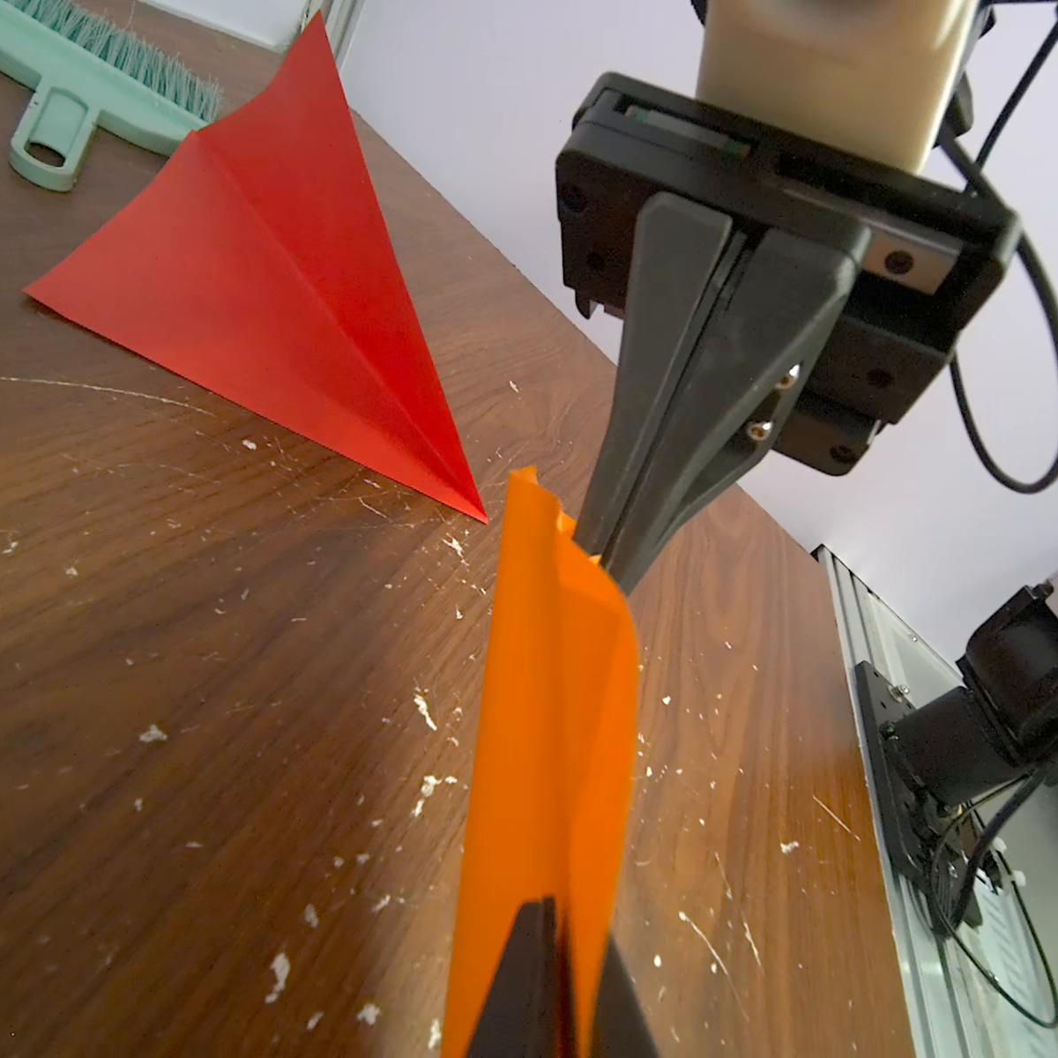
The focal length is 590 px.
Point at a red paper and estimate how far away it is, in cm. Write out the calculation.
Pixel: (242, 277)
Opposite edges: (173, 155), (470, 469)
Size in pixels = sqrt((470 - 173)^2 + (469 - 155)^2) = 432 px
Actual size: about 22.1 cm
Depth = focal length * actual size / size in pixels = 590 * 22.1 / 432 = 30.2 cm
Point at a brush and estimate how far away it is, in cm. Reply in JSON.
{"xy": [95, 71], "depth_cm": 30.1}
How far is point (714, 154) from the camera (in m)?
0.13
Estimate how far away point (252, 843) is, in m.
0.15
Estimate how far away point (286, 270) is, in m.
0.31
